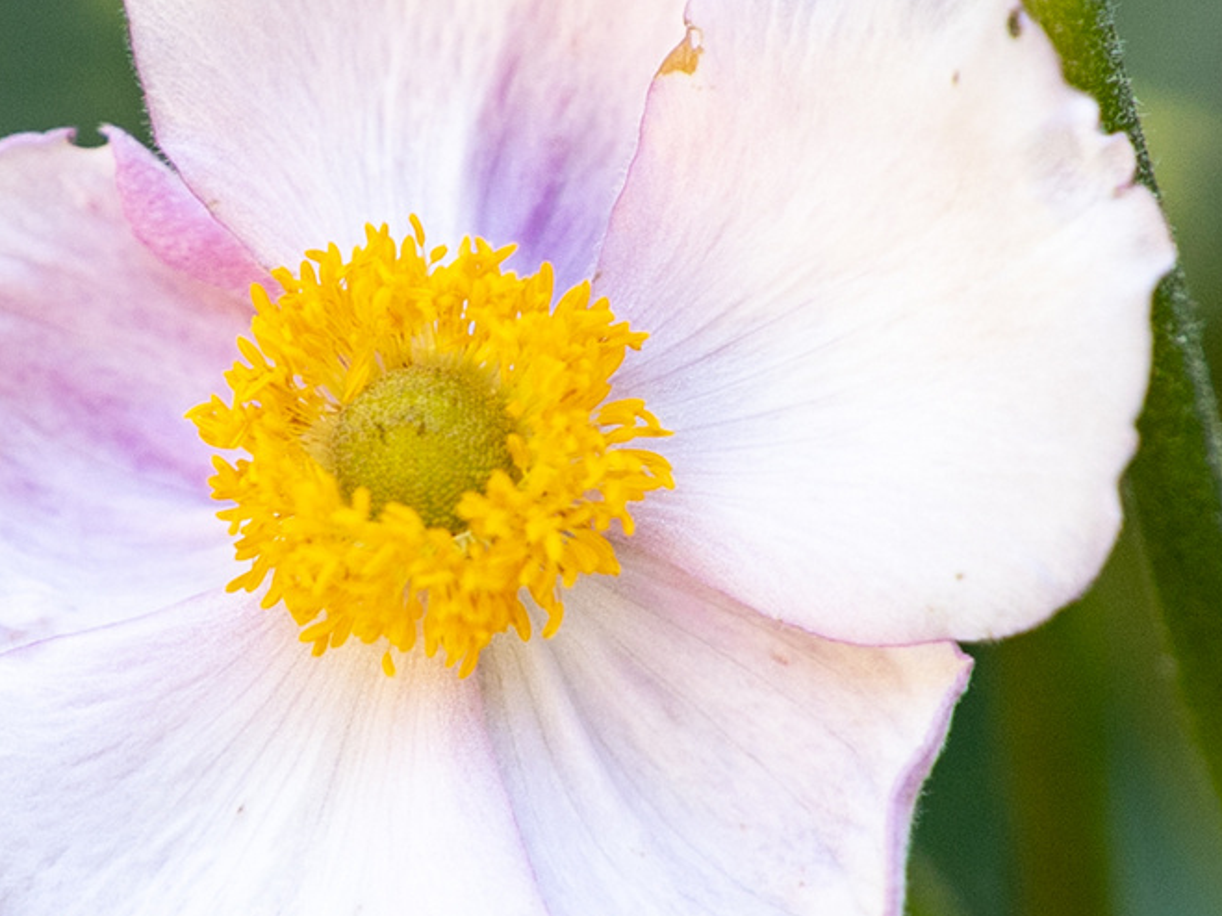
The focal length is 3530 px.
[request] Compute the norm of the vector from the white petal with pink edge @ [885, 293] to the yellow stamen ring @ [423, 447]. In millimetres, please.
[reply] 26 millimetres.
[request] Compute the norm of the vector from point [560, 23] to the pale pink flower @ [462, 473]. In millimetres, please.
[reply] 21 millimetres.
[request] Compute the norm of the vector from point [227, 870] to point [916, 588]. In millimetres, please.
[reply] 36 millimetres.
